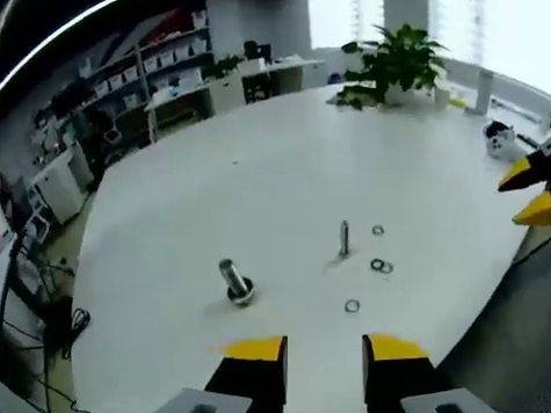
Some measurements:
(1) Is it pixel (459, 41) or pixel (437, 337) that's farther from the camera?
Solution: Pixel (459, 41).
(2) Is it pixel (132, 140) or pixel (220, 279) that's farther from the camera?
Solution: Pixel (132, 140).
(3) Is it pixel (487, 80) or pixel (273, 304) that's farther from the camera?
Solution: Pixel (487, 80).
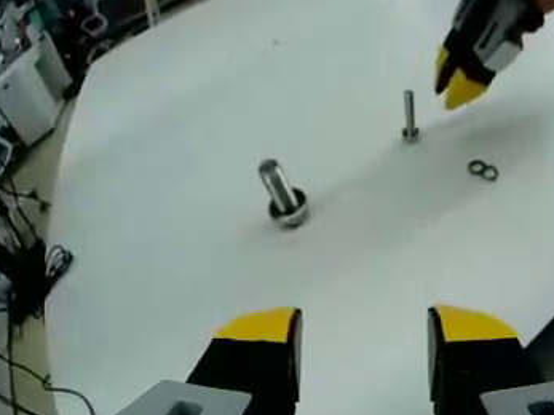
(4) Is it pixel (198, 179) or pixel (420, 8) that's farther from the camera?
Solution: Pixel (420, 8).
(5) Is it pixel (265, 138) or pixel (241, 335) that's farther from the camera?
Solution: Pixel (265, 138).
(6) Is it pixel (304, 256) or pixel (328, 72) that's farther from the camera?
Solution: Pixel (328, 72).
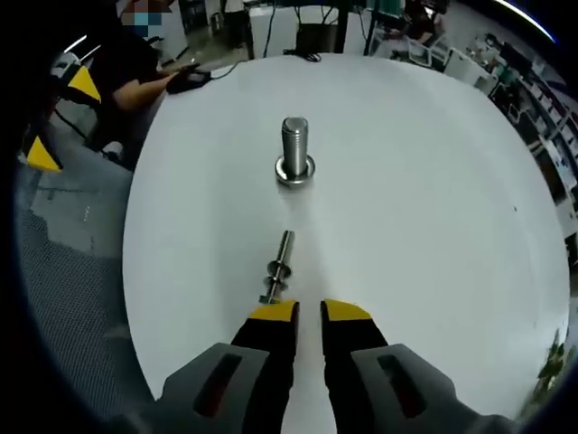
(7) Is it pixel (173, 200) or pixel (344, 313) that's farther from the camera?
Solution: Pixel (173, 200).
(8) Is it pixel (380, 86) or pixel (265, 149) that's farther from the camera?
Solution: Pixel (380, 86).
(9) Is it pixel (318, 71) or pixel (145, 165) that's farther from the camera?
Solution: Pixel (318, 71).
